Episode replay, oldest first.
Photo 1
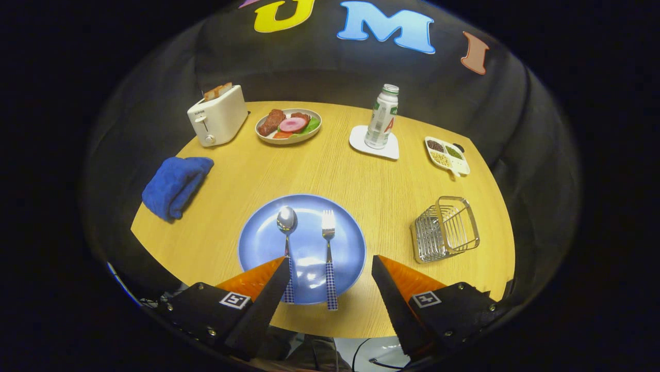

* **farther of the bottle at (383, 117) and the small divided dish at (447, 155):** the small divided dish
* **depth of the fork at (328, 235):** 27.4 cm
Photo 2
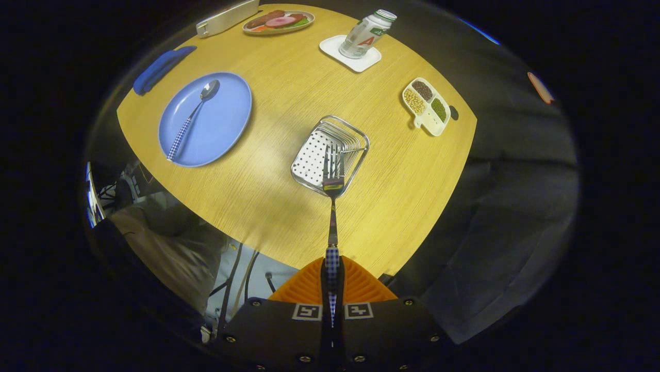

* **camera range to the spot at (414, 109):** 31.9 cm
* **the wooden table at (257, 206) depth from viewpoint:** 28.2 cm
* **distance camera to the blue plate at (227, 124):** 23.2 cm
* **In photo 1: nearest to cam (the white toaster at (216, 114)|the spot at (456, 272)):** the spot at (456, 272)
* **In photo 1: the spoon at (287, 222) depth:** 27.9 cm
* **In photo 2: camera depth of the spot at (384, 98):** 31.1 cm
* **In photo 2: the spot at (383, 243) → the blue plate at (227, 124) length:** 43.5 cm
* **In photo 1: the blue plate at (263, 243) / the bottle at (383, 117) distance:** 39.3 cm
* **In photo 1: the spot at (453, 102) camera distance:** 45.9 cm
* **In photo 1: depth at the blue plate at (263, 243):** 25.4 cm
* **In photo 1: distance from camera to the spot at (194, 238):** 24.4 cm
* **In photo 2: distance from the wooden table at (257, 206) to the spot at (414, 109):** 41.2 cm
